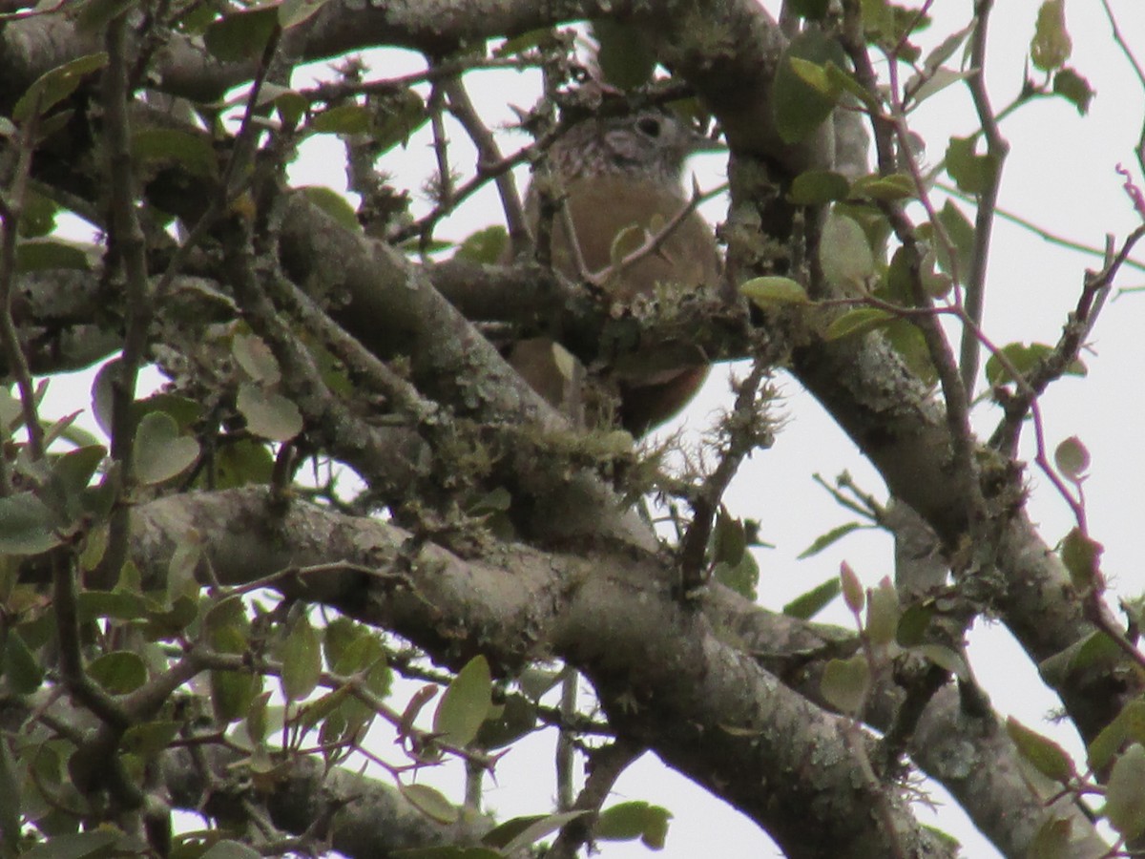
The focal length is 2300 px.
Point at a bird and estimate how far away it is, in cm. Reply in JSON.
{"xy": [606, 229], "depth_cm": 66.3}
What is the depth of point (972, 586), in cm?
42.2
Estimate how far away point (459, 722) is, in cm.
37.8
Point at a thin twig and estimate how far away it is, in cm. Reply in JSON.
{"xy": [487, 154], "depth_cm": 52.6}
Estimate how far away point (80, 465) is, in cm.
35.0
